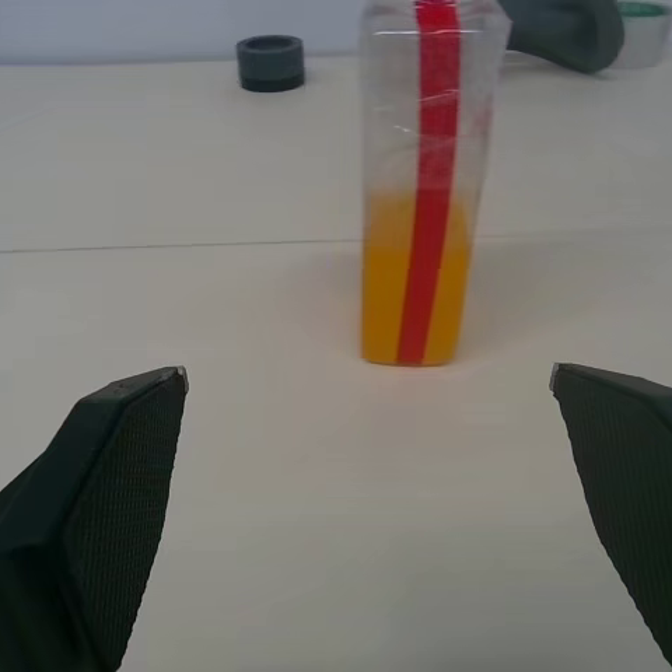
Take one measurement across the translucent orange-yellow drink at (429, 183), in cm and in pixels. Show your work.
True size ≈ 4.1 cm
Opposite edges: (363, 183), (483, 183)
Size in pixels = 483 − 363 = 120 px
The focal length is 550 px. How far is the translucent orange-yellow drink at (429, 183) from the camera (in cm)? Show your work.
Distance = focal length × true size ÷ size in pixels = 550 × 4.1 ÷ 120 = 18.8 cm
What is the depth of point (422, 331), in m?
0.22
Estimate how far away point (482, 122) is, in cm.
17.2
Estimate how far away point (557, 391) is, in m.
0.10
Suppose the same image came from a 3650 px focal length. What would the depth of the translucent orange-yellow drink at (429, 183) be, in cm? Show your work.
Distance = focal length × true size ÷ size in pixels = 3650 × 4.1 ÷ 120 = 124.7 cm
